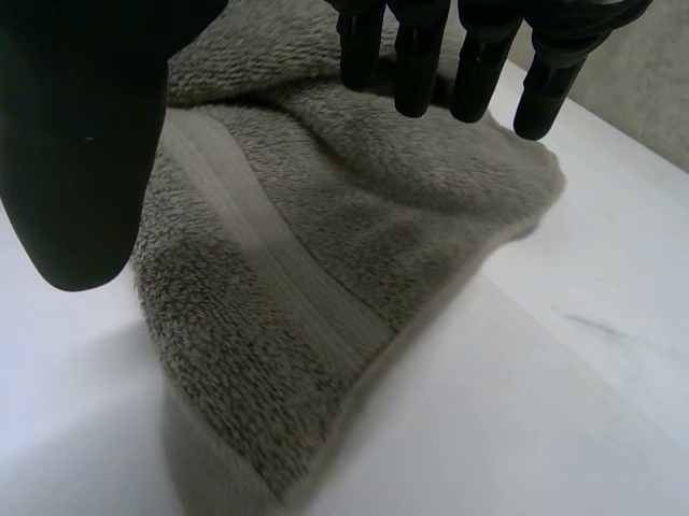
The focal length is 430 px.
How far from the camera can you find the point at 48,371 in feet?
0.668

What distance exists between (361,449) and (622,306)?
255 millimetres

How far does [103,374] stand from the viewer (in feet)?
0.685

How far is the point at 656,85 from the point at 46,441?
76.5cm

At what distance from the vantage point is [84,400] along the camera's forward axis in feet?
0.656

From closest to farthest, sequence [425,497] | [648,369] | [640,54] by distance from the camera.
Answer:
[425,497] < [648,369] < [640,54]

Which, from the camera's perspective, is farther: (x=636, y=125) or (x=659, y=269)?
(x=636, y=125)

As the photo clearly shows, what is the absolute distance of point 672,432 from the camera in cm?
26.9

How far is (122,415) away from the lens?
0.200 m

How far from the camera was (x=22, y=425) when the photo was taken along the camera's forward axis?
0.188 meters

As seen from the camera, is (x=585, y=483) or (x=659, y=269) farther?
(x=659, y=269)

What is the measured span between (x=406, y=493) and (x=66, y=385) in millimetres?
173

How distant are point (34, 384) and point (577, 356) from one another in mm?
320

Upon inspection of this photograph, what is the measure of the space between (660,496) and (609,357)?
87mm

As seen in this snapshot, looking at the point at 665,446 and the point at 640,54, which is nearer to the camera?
the point at 665,446

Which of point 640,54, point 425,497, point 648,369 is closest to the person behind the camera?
point 425,497

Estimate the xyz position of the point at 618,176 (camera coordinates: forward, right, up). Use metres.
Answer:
(0.499, 0.330, 0.092)

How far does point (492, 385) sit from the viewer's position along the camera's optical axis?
10.05 inches

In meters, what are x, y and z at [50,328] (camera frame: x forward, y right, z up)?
(0.216, -0.149, -0.038)

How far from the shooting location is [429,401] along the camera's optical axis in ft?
0.782

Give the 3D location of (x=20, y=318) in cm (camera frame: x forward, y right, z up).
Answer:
(21.4, -16.3, -3.3)

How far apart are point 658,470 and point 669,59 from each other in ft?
1.853

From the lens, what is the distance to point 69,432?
7.50 inches
